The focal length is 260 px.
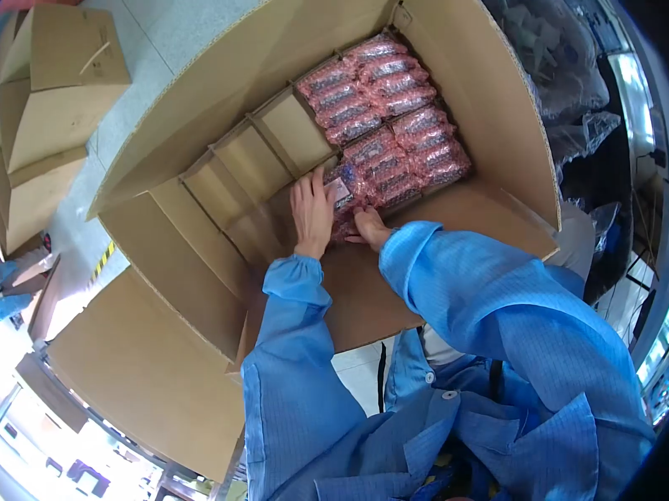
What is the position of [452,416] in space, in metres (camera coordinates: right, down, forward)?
(0.115, 0.155, 0.188)

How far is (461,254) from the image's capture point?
0.29m

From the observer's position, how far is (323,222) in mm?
452

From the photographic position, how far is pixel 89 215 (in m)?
0.28

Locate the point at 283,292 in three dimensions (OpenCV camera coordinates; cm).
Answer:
(-7.5, 6.3, 37.6)

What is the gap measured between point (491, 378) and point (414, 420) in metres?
0.20

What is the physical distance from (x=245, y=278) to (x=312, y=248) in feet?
0.85

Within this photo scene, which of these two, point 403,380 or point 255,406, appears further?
point 403,380

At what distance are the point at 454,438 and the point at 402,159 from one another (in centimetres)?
47.4

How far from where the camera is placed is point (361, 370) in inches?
45.61

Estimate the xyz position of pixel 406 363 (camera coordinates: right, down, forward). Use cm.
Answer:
(14.5, 22.0, 46.0)

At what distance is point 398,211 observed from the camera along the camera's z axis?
55.0cm

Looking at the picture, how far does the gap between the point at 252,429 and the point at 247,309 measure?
371 mm

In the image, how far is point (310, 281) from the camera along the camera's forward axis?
40.3 centimetres

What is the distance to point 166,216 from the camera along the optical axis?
466 millimetres

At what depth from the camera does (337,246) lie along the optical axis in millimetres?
596

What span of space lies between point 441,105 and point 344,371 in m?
1.23

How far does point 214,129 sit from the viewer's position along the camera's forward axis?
44.7cm

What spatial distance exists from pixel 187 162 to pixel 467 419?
67.2 cm
